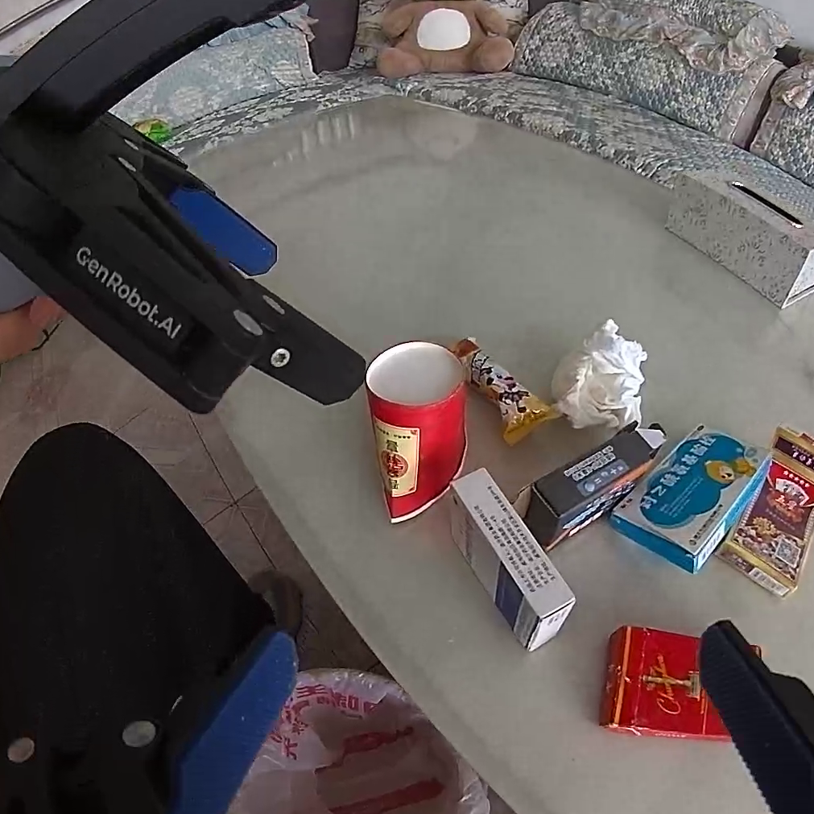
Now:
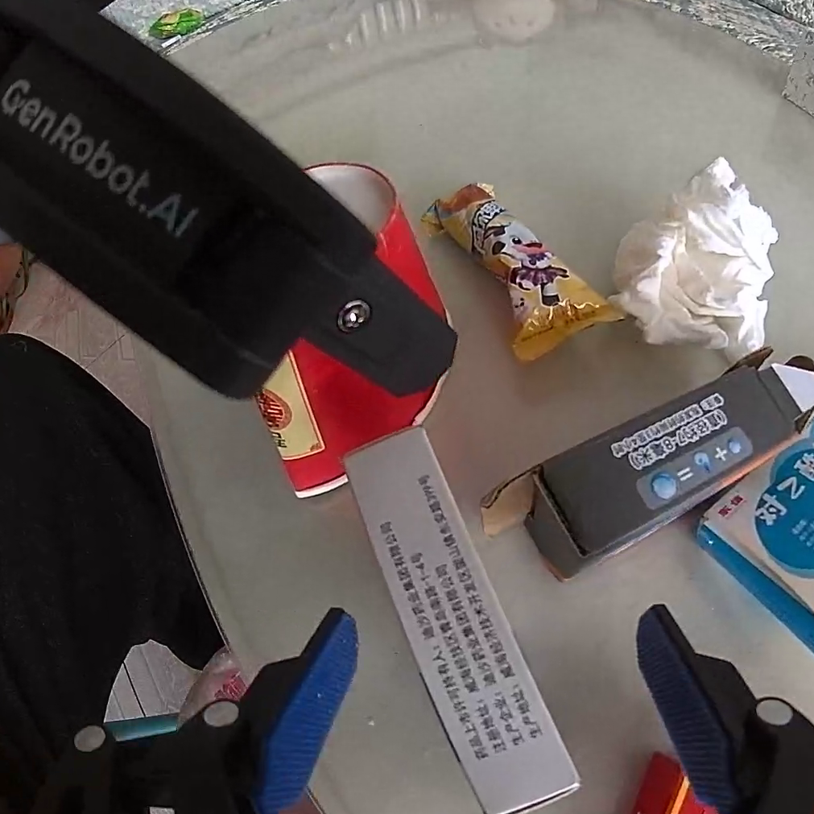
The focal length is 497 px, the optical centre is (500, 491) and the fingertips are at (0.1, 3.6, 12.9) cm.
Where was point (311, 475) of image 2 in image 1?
[406, 507]
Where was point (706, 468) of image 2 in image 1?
[607, 478]
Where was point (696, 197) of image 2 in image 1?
[596, 343]
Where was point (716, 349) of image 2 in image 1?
[612, 426]
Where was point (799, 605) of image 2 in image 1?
[668, 542]
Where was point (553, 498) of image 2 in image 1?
[542, 496]
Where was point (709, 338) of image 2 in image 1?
[608, 421]
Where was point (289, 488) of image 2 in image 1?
[386, 517]
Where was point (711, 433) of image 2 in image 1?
[608, 463]
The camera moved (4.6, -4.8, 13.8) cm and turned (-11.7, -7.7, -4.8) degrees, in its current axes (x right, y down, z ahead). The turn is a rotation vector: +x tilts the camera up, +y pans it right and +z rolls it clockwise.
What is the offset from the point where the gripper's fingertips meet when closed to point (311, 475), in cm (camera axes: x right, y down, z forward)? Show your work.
In image 1: (406, 507)
Lens distortion: small
Corrected for the turn = (406, 507) rotated by (11.7, 7.7, 4.8) degrees = (476, 400)
Shift in x = 476 - 311 = 165 px
Pixels from centre = 476 - 500 = -24 px
Depth = (focal length * move right - pixels from centre * move ahead) / shift = (497 * 4.6 - (-24) * 13.8) / 165 = (2286.2 - (-331.2)) / 165 = 2617.4 / 165 = 15.9 cm
Right of the camera ≈ -6.4 cm
Down from the camera ≈ -0.5 cm
Offset = (right, down, depth) - fingertips = (-6.4, -0.5, 15.9) - (0.1, 3.6, 12.9) = (-6.5, -4.1, 3.0) cm
Between the fingers? no
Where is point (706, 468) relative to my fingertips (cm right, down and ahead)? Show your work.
In image 1: (607, 478)
Lens distortion: small
Corrected for the turn = (607, 478) rotated by (11.7, 7.7, 4.8) degrees = (689, 384)
Shift in y = 384 - 468 = -84 px
Pixels from centre = 384 - 491 = -107 px
Depth = (focal length * move down - pixels from centre * move ahead) / shift = (497 * (-4.8) - (-107) * 13.8) / (-84) = (-2385.6 - (-1476.6)) / (-84) = -909 / (-84) = 10.8 cm
Right of the camera ≈ 4.8 cm
Down from the camera ≈ -0.5 cm
Offset = (right, down, depth) - fingertips = (4.8, -0.5, 10.8) - (0.1, 3.6, 12.9) = (4.7, -4.1, -2.1) cm
Between the fingers? no
